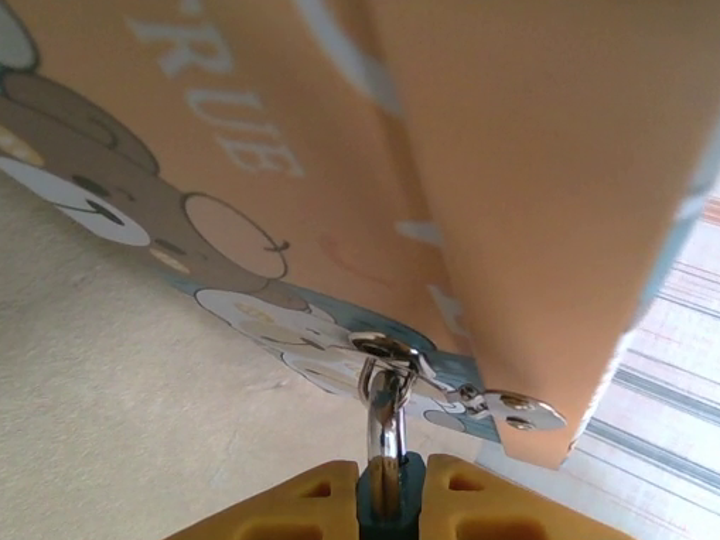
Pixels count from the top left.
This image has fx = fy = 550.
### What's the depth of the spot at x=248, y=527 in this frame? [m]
about 0.071 m

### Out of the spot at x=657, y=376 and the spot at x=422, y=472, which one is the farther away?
the spot at x=657, y=376

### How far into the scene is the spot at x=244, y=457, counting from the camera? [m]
about 0.185 m

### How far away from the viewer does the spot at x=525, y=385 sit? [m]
about 0.078 m

